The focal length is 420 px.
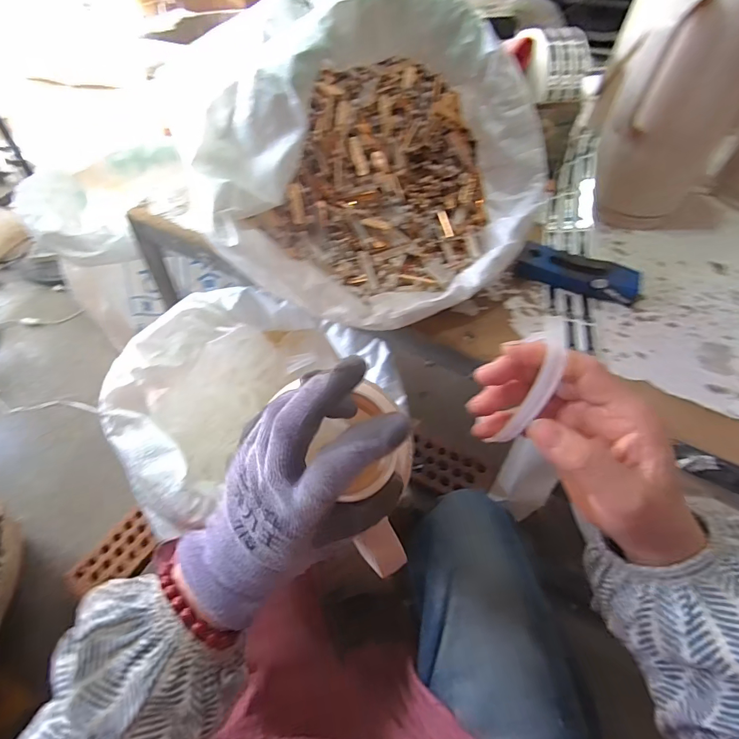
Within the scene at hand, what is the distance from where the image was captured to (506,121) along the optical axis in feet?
1.49

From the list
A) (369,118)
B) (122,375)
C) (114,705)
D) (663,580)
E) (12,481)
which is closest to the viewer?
(114,705)

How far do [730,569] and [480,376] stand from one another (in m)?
0.15

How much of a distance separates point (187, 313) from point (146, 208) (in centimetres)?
20.1

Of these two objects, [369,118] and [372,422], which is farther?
[369,118]

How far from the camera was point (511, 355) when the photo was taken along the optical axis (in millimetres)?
234

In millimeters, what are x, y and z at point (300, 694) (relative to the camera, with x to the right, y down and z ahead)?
(-72, 316, 438)

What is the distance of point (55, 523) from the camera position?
1088 mm

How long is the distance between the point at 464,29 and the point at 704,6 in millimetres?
249

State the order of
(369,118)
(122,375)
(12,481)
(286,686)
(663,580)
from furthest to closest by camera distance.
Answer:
(12,481) → (369,118) → (122,375) → (286,686) → (663,580)

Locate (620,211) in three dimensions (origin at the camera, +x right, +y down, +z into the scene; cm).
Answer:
(35.6, -23.3, 63.0)

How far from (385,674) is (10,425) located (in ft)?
4.07

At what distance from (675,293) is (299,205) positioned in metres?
0.48

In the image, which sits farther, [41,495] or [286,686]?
[41,495]

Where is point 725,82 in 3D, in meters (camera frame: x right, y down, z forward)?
(0.403, -0.334, 0.500)

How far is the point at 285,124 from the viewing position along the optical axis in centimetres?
40.0

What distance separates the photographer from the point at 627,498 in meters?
0.21

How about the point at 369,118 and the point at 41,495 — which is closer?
the point at 369,118

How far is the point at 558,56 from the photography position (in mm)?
594

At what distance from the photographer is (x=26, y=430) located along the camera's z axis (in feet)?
3.75

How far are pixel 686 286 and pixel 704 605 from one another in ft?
1.54

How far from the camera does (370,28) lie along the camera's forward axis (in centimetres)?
40.6

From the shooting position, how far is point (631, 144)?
56.5 centimetres
